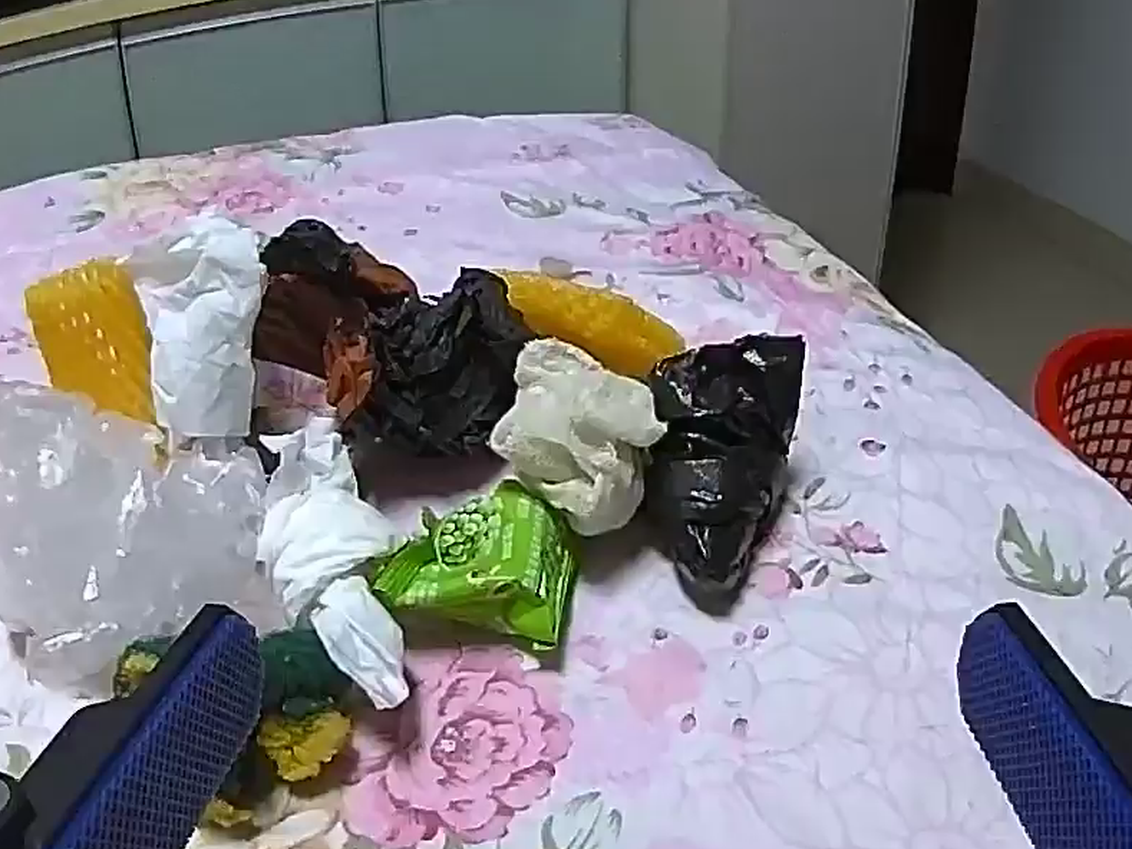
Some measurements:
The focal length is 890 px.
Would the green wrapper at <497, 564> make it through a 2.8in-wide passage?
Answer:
yes
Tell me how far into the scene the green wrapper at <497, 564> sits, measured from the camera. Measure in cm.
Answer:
23.2cm
